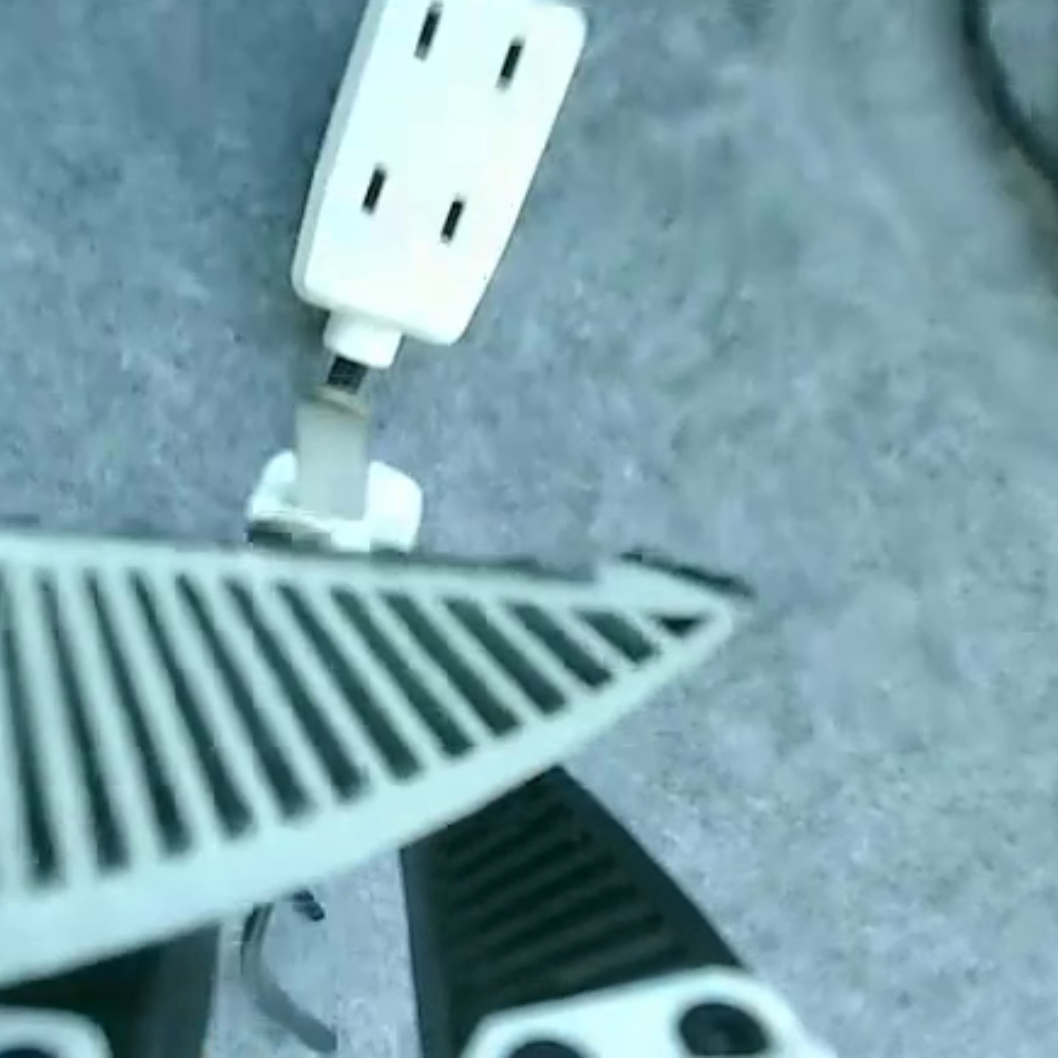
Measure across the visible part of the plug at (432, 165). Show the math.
True size ≈ 2.8 cm
Endpoints: (330, 127), (521, 198)
Size in pixels = sqrt((521 - 330)^2 + (198 - 127)^2) = 204 px
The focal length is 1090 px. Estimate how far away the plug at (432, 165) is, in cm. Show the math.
Distance from the camera = focal length * true size / size in pixels = 1090 * 2.8 / 204 = 15.0 cm
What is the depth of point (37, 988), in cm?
7.9
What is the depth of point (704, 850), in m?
0.22
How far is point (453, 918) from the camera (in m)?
0.09
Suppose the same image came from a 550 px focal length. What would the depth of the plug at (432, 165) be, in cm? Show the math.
Distance from the camera = focal length * true size / size in pixels = 550 * 2.8 / 204 = 7.5 cm
